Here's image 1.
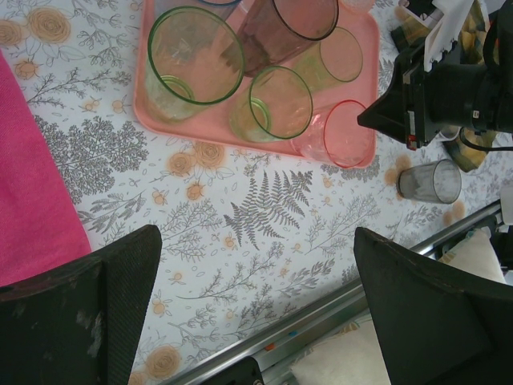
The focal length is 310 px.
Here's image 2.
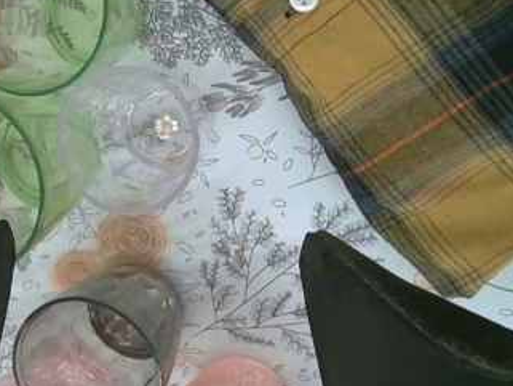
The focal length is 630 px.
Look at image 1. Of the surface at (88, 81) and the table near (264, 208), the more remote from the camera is the table near (264, 208).
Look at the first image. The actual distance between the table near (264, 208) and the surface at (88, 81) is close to 11 inches.
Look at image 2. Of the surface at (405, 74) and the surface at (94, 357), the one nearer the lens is the surface at (405, 74).
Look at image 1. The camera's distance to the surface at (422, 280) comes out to 3 inches.
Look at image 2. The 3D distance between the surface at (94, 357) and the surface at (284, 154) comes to 6 inches.
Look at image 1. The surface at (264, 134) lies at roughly 14 inches from the camera.
